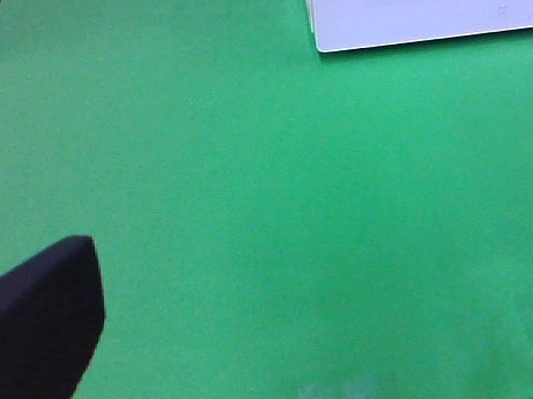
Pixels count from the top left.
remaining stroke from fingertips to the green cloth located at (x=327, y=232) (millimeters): 254
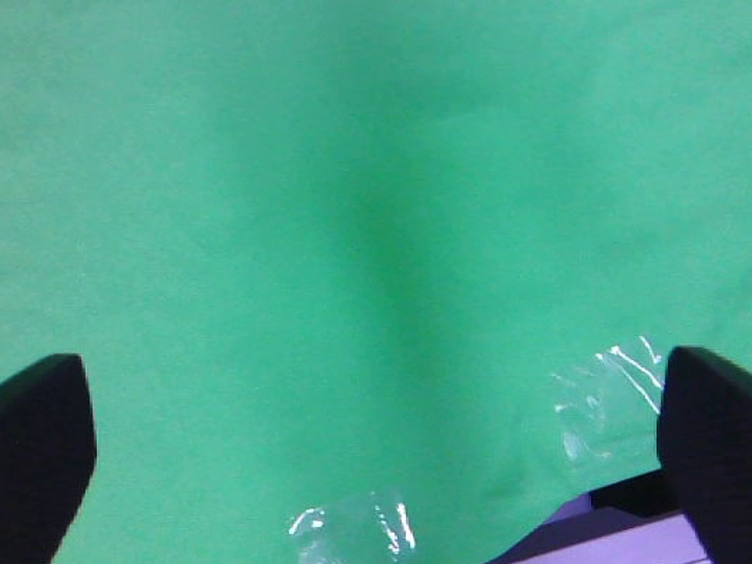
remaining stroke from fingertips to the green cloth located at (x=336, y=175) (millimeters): 224
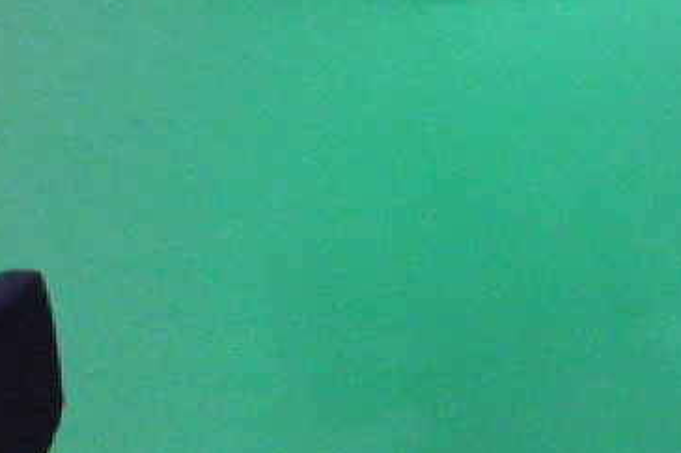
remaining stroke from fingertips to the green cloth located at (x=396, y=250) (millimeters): 265
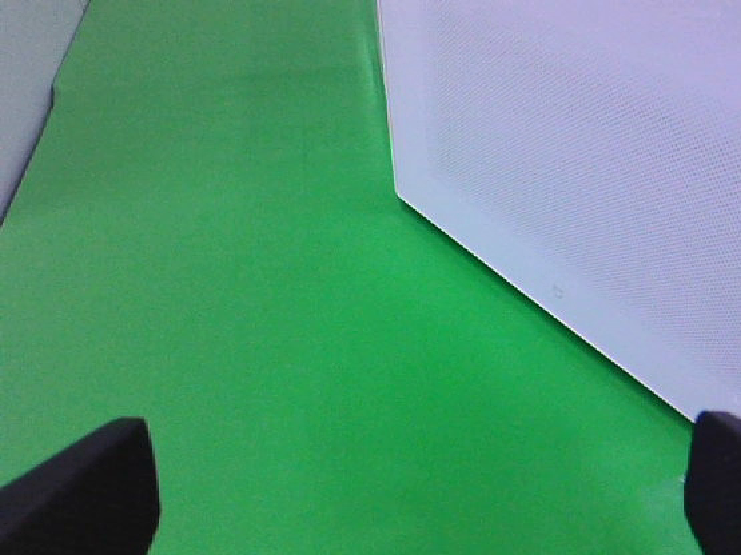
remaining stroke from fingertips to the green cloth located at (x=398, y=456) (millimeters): 229
